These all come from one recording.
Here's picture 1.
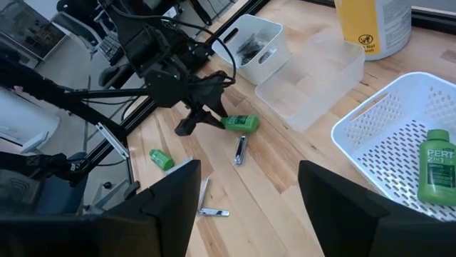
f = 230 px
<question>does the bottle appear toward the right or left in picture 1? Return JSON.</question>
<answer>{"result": "right"}</answer>
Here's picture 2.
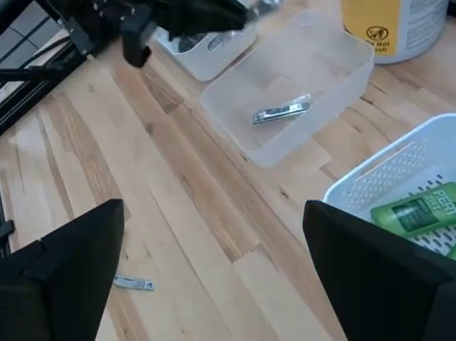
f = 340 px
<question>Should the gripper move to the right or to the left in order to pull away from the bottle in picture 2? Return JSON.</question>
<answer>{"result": "left"}</answer>
